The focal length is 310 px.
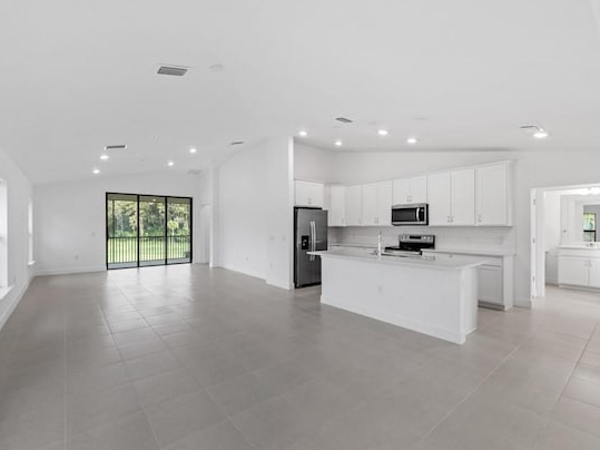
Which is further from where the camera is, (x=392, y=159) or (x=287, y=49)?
(x=392, y=159)

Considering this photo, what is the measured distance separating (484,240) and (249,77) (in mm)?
4984

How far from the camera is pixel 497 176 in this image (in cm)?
541

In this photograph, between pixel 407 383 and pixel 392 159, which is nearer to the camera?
pixel 407 383

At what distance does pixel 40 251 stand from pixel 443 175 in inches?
392

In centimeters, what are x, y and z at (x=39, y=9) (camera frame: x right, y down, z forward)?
(-144, -119, 162)

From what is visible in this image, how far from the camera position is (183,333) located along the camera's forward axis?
3832mm

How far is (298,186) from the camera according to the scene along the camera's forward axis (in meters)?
6.82

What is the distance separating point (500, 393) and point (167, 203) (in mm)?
10004

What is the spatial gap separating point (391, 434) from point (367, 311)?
268 centimetres

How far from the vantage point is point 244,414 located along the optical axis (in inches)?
87.6

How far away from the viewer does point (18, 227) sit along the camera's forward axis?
5.32 metres

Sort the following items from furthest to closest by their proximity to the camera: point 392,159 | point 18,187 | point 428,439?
point 392,159
point 18,187
point 428,439

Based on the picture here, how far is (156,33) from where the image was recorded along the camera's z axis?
2189 millimetres

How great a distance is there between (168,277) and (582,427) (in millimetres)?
7620

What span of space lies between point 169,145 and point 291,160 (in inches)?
97.1

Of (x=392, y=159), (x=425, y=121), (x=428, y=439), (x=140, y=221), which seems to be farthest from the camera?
(x=140, y=221)

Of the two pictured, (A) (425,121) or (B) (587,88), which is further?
(A) (425,121)

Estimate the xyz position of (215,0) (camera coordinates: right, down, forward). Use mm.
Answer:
(-526, -1383, 1895)

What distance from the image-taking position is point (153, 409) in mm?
2248

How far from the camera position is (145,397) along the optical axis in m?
2.40

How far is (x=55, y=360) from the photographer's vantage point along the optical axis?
9.84 feet

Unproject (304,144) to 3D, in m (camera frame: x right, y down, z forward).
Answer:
(0.08, -1.86, 7.23)
